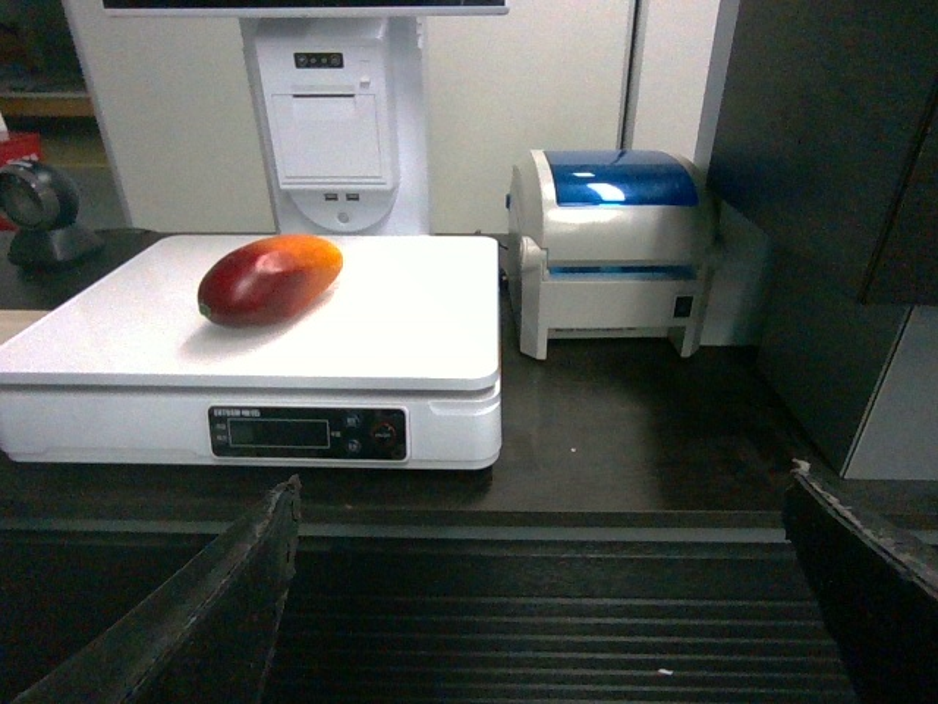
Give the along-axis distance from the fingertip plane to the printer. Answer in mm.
about 428 mm
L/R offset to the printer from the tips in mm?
right: 98 mm
